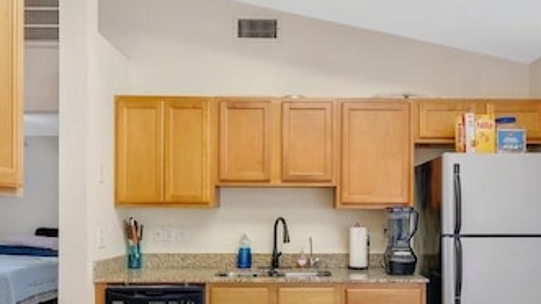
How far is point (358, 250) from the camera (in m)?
3.791
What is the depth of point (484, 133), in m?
3.365
